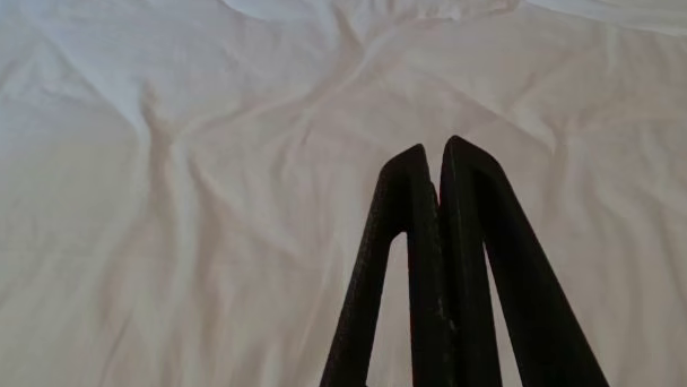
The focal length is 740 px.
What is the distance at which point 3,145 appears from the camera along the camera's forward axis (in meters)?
0.574

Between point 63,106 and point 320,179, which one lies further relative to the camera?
point 63,106

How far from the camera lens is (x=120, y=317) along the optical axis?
1.474ft

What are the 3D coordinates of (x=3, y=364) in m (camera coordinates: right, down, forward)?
(-0.201, 0.101, 0.437)

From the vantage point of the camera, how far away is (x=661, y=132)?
21.74 inches

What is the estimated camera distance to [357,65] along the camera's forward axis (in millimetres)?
639

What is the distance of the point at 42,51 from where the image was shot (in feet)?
2.207

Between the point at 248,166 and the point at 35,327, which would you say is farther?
the point at 248,166

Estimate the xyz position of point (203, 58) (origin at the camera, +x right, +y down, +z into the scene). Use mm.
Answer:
(-124, -120, 656)

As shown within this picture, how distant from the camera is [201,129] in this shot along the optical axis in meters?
0.578

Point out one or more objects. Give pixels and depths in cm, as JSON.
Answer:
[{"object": "bed", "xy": [99, 180], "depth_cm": 54.0}]

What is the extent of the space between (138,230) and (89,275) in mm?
46

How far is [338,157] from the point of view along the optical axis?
0.548m

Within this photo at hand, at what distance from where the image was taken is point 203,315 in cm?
44.7

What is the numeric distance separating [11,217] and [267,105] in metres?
0.209

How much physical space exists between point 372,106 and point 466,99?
7.7 cm

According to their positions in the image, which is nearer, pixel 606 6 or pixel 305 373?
pixel 305 373

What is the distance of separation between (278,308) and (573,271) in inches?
7.31
